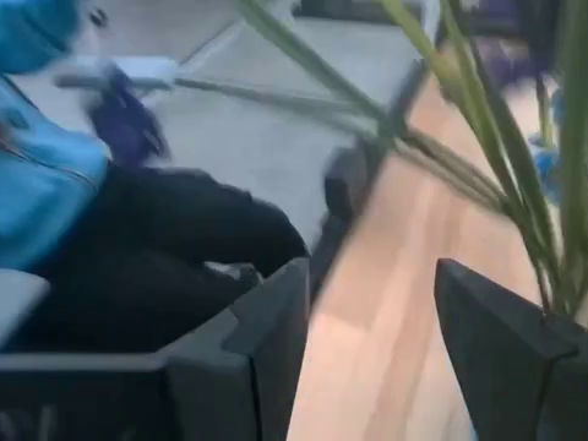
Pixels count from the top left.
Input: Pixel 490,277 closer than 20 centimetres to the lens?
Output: no
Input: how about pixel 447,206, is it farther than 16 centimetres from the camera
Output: yes
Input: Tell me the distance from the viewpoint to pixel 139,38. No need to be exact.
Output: about 265 centimetres
